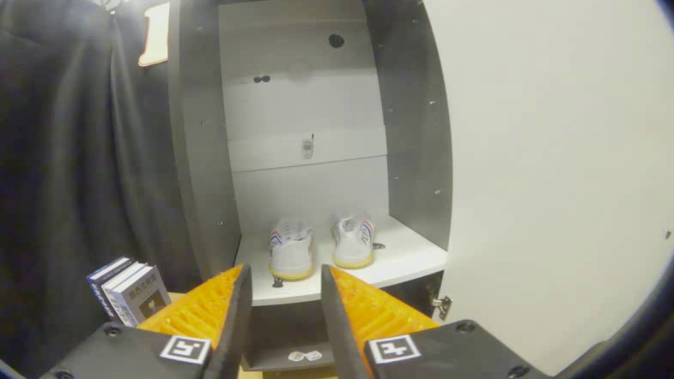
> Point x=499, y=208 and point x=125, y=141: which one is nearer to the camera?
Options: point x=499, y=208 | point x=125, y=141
point x=499, y=208
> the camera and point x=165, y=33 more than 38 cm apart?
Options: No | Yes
Yes
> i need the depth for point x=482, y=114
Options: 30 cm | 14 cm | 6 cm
30 cm
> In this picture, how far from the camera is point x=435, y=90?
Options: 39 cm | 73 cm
39 cm
